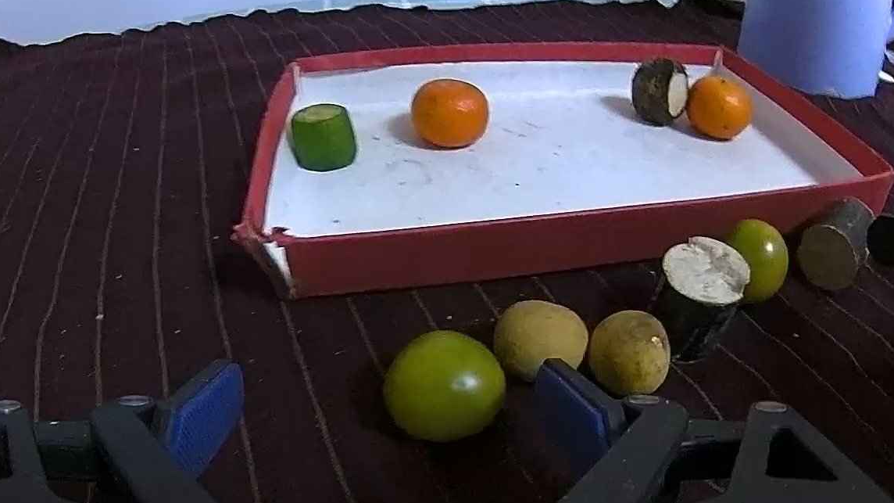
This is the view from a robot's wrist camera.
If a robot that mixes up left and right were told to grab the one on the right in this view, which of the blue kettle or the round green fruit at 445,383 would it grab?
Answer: The round green fruit
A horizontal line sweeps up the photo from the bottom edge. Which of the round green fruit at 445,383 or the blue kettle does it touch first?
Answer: The round green fruit
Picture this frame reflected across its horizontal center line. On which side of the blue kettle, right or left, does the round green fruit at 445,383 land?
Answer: Left
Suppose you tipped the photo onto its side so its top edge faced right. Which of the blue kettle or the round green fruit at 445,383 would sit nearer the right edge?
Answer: The blue kettle
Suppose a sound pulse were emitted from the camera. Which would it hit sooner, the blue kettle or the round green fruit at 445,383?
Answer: The round green fruit
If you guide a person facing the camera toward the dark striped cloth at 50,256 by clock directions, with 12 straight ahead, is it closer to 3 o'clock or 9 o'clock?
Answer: 3 o'clock
